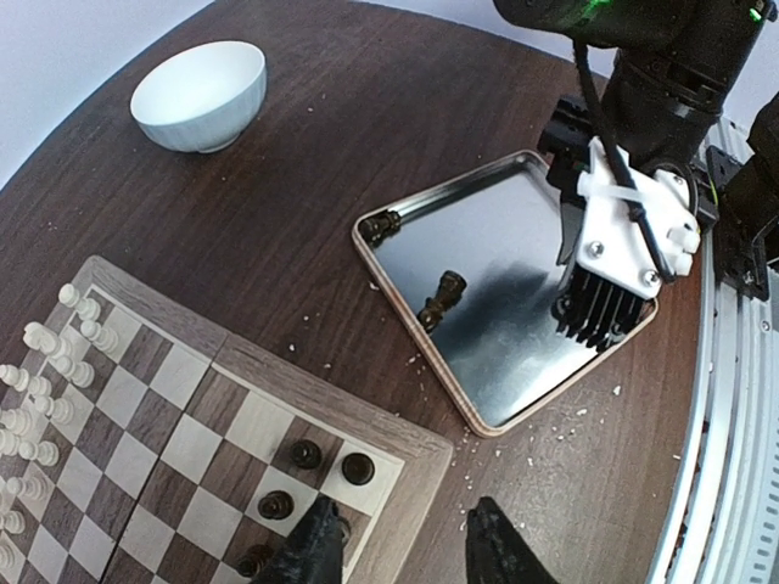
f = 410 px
The straight-line distance between the white bowl at (199, 100) and the dark pawn at (358, 469) is 34.0 cm.
Between the metal tray at (485, 225) and the dark pawn at (358, 469), the one closer to the camera is the dark pawn.
The width across the dark pawn at (358, 469) works out to 1.6 cm.
The photo places the white bowl at (199, 100) at a depth of 31.6 cm.
